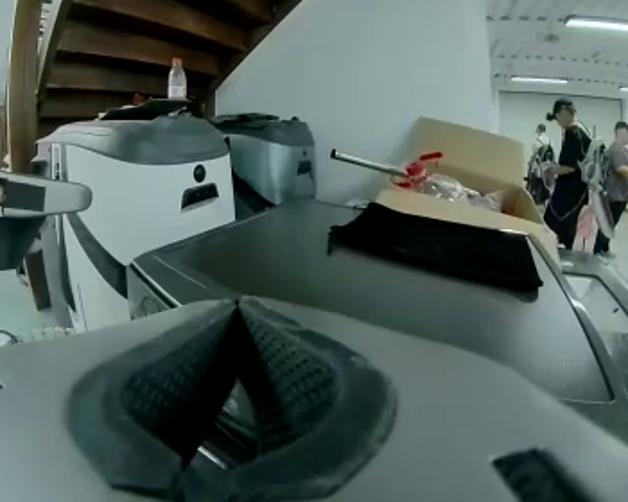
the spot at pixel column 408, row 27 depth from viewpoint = 1.136 metres
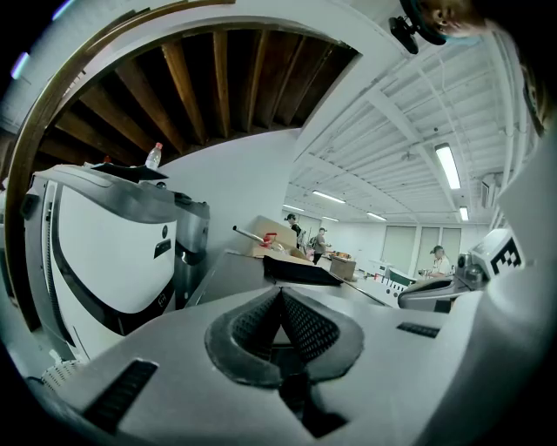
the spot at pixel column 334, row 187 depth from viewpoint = 3.480 metres
